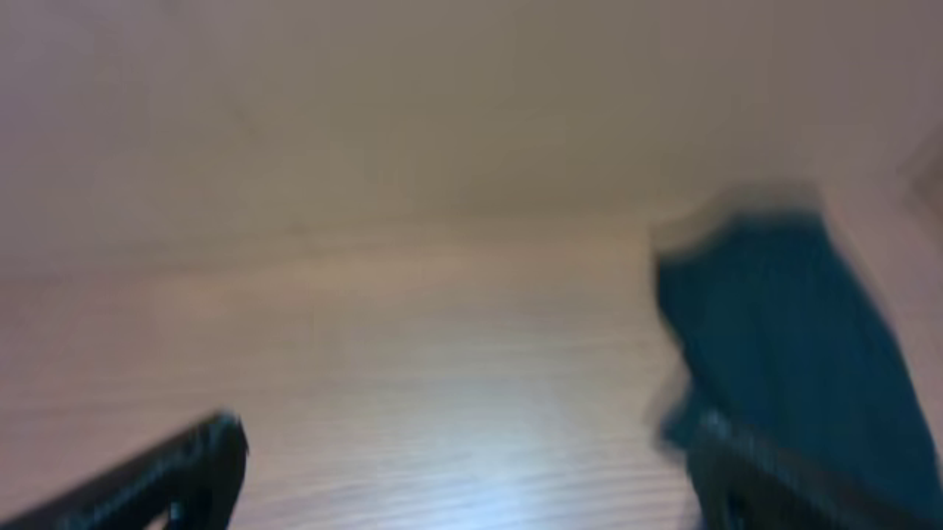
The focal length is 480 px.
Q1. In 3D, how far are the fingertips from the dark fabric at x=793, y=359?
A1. 0.444 m in a straight line.

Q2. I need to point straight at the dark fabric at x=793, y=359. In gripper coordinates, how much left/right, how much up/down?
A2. It's 0.291 m to the right and 0.184 m down.

